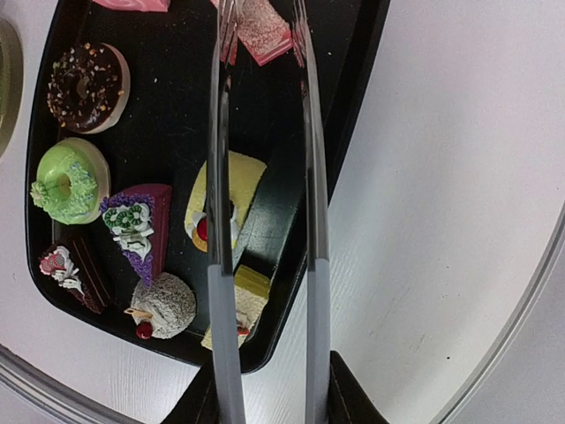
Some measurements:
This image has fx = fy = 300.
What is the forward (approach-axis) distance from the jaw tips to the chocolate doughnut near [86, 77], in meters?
0.145 m along the approach axis.

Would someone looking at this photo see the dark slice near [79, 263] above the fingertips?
Yes.

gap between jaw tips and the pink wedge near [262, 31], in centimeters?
The gap is 16.6 cm.

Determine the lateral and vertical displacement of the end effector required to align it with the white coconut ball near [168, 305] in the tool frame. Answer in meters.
The sideways and vertical offset from the gripper's axis to the white coconut ball near [168, 305] is 0.079 m left and 0.068 m down.

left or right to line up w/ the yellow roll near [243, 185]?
Confirmed: left.

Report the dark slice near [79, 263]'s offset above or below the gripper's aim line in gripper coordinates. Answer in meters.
The gripper's vertical error to the dark slice near [79, 263], expressed in its own frame, is 0.042 m down.

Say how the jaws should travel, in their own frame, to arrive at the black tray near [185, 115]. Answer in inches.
The hand-frame displacement from the fingertips to the black tray near [185, 115] is 2.4 in left, 2.4 in up and 5.9 in forward.

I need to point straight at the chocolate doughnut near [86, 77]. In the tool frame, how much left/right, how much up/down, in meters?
It's 0.137 m left and 0.098 m up in the gripper's frame.

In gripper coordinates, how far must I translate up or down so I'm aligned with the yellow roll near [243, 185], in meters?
In the tool frame, the vertical correction needed to align with the yellow roll near [243, 185] is 0.026 m up.

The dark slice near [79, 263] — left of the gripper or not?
Yes.

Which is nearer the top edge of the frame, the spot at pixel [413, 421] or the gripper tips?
The gripper tips are nearer the top of the frame than the spot at pixel [413, 421].

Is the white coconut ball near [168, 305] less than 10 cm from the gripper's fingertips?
No.

